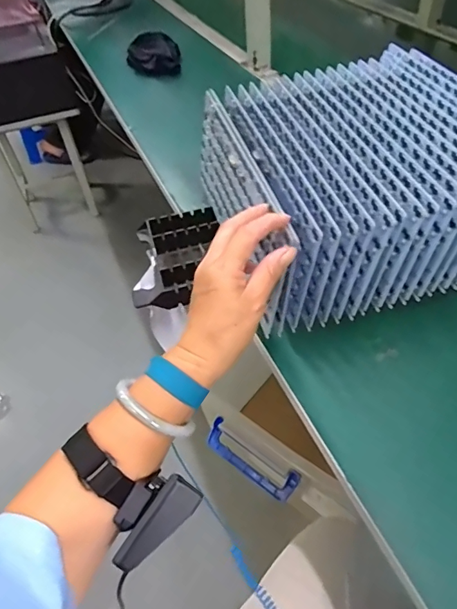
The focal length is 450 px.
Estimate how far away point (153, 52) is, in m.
0.98
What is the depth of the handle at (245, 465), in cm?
82.5
